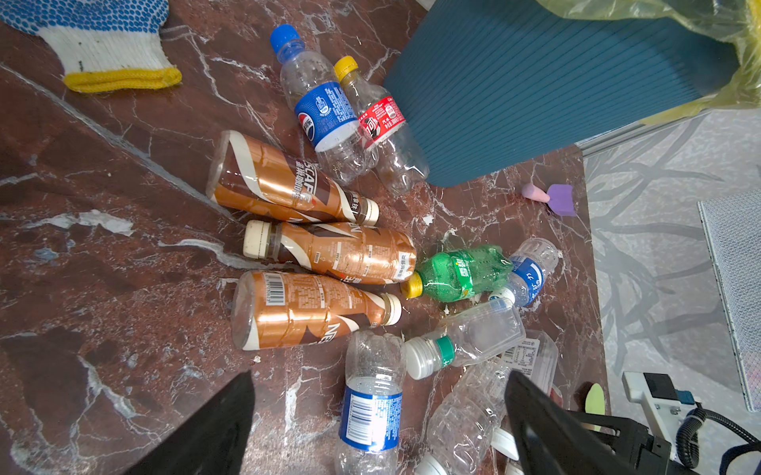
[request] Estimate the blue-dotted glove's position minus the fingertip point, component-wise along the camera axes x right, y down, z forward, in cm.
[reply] (-22.5, -20.5, 12.2)
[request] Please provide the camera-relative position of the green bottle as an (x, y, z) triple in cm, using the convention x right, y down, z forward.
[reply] (9.9, 4.4, 33.0)
